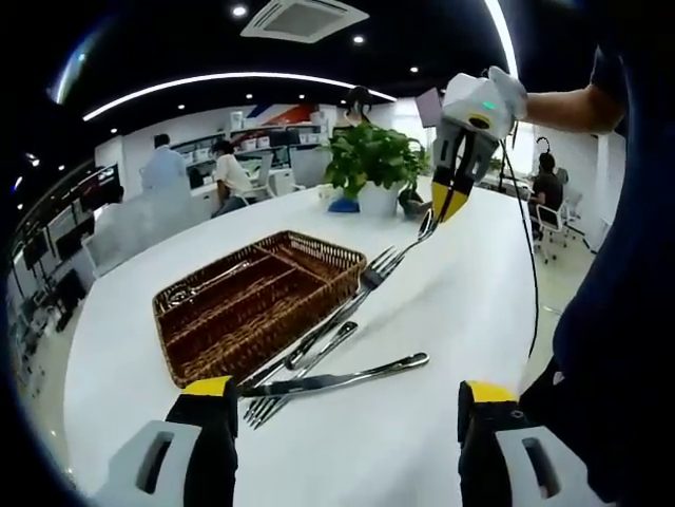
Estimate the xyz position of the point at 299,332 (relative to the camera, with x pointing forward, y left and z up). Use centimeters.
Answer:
(29.5, 7.1, -8.2)

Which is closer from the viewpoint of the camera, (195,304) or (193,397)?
(193,397)

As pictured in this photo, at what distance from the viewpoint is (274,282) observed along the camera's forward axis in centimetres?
34.7

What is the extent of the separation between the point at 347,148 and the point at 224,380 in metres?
0.65

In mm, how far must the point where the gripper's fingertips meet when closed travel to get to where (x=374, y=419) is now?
129

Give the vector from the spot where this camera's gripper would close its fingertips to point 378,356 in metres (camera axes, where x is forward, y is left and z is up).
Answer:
(0.144, -0.038, -0.056)

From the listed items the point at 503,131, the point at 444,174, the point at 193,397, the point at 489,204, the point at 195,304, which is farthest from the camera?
the point at 489,204

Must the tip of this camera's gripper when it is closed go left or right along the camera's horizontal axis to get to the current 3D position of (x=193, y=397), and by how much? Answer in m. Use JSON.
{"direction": "left", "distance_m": 0.067}

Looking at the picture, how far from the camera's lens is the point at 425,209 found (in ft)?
2.08

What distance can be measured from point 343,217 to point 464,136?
550 mm

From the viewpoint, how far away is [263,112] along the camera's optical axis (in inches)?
137.12

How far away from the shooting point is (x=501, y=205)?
93.3cm

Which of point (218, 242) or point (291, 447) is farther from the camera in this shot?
point (218, 242)

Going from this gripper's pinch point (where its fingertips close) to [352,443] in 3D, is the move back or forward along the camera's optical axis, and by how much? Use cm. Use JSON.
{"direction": "forward", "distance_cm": 5.0}

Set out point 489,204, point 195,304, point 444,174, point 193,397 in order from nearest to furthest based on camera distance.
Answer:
1. point 193,397
2. point 444,174
3. point 195,304
4. point 489,204

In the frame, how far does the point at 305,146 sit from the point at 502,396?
518.1 centimetres

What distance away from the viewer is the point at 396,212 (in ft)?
2.46

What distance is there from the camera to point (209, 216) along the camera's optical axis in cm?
216.8

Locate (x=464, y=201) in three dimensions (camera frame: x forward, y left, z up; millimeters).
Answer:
(241, -142, 89)

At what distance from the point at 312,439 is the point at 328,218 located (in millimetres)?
657

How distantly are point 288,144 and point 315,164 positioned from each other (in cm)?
128.1

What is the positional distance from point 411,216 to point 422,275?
0.33 meters

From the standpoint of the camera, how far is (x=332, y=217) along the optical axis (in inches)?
29.34

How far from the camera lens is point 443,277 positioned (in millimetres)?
411

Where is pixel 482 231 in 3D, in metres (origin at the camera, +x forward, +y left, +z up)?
(0.616, -0.424, 0.131)

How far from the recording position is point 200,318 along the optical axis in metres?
0.32

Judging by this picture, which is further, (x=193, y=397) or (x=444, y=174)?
(x=444, y=174)
